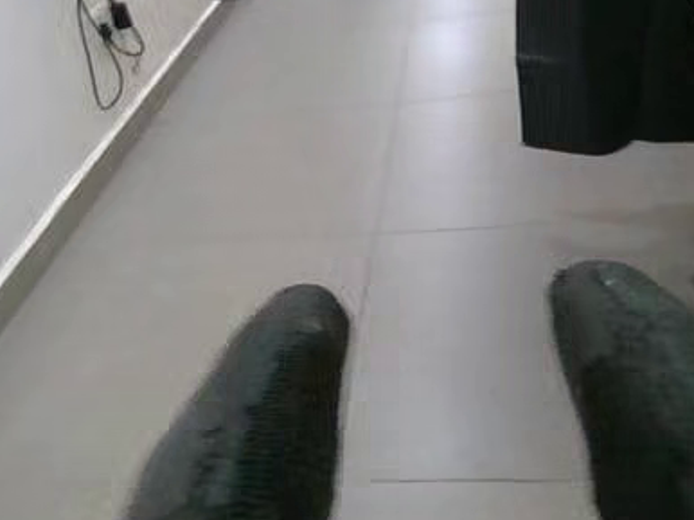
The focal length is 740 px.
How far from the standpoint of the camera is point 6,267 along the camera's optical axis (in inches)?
50.12

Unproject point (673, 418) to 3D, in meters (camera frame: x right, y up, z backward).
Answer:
(0.029, -0.014, -0.063)

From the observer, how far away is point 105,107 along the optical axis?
157.8 cm

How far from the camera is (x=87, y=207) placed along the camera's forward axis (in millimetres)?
1467

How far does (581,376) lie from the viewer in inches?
3.17

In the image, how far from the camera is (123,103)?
1.647 meters

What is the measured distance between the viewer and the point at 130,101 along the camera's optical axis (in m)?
1.670

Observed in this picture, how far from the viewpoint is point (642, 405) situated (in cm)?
6.6

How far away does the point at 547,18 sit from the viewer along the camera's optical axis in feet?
3.083

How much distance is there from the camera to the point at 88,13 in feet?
5.011
